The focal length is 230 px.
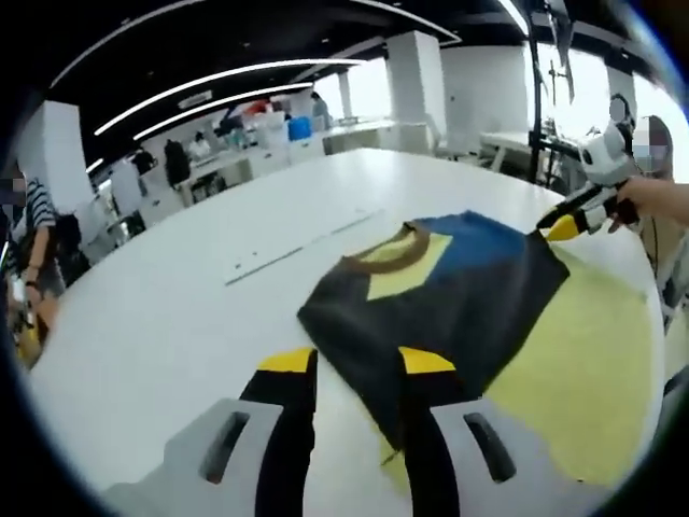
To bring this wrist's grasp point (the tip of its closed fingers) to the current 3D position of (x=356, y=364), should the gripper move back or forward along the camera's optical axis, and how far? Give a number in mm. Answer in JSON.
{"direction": "forward", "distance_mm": 40}

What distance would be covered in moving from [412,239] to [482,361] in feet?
0.625

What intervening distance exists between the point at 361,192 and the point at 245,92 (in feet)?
20.381

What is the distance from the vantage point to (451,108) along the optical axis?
11.247 ft

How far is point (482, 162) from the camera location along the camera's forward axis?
1995mm

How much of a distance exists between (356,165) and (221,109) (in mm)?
5821

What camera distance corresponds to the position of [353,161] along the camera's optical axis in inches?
30.59

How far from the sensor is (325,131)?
2.627 meters

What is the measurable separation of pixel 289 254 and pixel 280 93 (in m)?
6.426

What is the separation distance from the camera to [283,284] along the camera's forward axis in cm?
26.9

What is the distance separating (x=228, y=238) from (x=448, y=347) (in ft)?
1.331

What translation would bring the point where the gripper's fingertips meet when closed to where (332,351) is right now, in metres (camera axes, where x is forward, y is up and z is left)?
(0.055, -0.031, 0.016)

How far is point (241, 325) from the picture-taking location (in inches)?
8.63

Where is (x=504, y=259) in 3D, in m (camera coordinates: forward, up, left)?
(0.240, -0.005, -0.187)

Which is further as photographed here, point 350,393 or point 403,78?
point 403,78

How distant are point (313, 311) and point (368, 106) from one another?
553.6 cm

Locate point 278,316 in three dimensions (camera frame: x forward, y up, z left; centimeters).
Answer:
(22.8, -6.5, 8.1)

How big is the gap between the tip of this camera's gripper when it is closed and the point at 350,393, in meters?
0.065

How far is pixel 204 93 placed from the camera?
340.9cm

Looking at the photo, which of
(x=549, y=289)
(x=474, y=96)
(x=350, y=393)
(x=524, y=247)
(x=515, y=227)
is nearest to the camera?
(x=350, y=393)

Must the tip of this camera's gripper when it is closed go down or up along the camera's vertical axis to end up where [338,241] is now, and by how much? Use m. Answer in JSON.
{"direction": "up", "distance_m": 0.070}

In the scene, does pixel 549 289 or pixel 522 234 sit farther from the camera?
pixel 522 234

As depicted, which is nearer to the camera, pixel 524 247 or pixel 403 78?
pixel 524 247

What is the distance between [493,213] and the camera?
0.358 m

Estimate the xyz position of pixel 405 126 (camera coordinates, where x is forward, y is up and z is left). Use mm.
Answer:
(2718, 1751, -695)

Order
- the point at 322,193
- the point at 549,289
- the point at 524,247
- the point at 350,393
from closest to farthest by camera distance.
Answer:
the point at 350,393 < the point at 549,289 < the point at 524,247 < the point at 322,193

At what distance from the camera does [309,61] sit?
358.2cm
